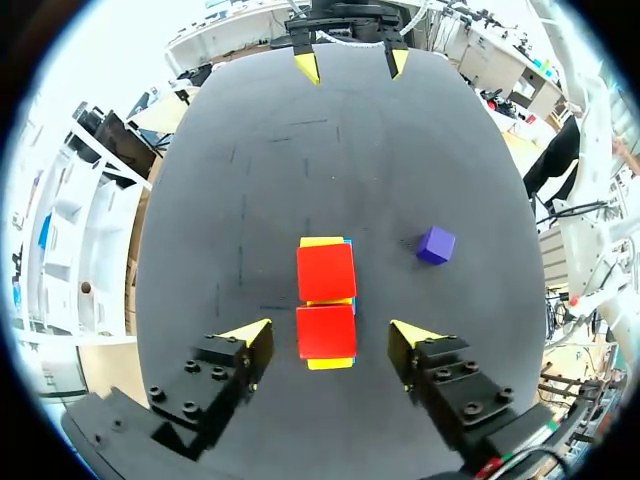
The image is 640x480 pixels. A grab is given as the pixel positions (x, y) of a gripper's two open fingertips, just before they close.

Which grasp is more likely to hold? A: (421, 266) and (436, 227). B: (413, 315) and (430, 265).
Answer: A

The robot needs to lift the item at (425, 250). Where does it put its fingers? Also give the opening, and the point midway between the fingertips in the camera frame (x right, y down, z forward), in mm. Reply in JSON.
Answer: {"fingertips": [[424, 271], [438, 226]], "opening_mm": 59, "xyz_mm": [120, 4, 224]}

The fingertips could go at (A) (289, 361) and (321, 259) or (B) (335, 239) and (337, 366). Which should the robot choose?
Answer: B

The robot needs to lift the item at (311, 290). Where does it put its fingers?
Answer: [[288, 305], [368, 301]]

